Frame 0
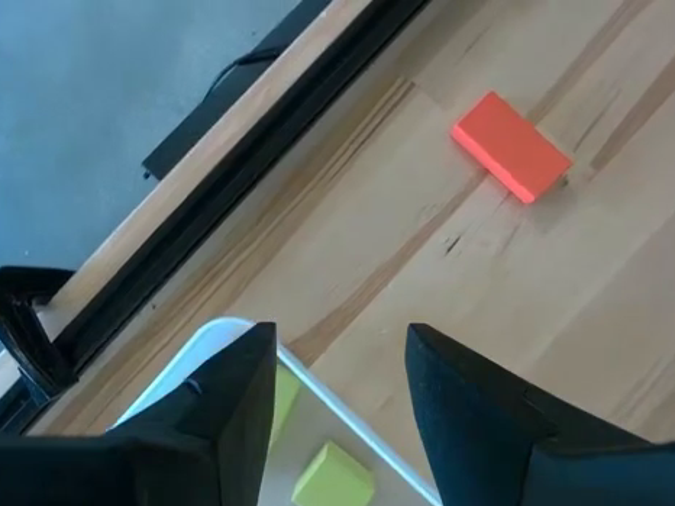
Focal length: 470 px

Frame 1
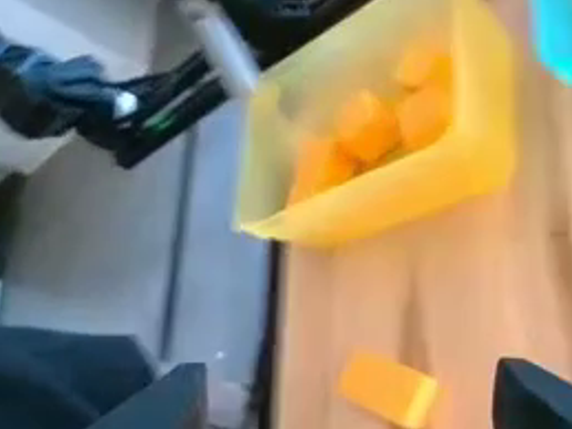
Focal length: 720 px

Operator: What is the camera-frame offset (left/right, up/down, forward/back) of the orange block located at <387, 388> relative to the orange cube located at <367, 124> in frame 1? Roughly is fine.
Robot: 0 centimeters right / 16 centimeters down / 7 centimeters back
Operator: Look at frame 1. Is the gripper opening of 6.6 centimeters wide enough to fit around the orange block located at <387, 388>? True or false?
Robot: True
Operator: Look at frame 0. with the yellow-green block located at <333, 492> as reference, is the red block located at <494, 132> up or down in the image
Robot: Up
